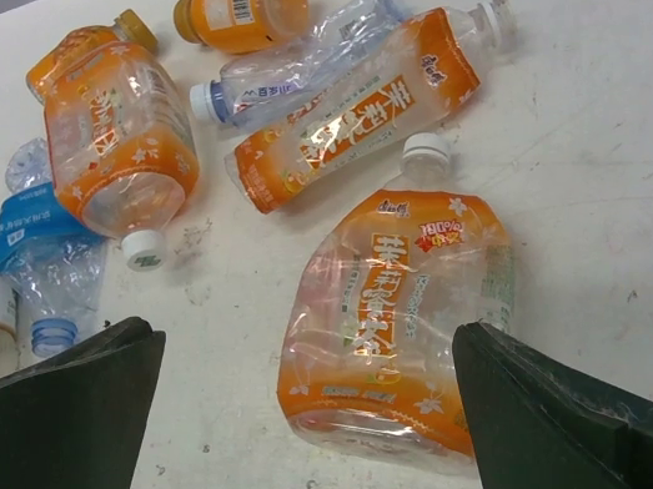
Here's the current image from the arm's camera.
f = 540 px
is the orange bottle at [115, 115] left of my fingertips? Answer yes or no.
=> Yes.
State whether the fingertips appear to the right or left of the small white cap at [200, 95] in the image.
=> right
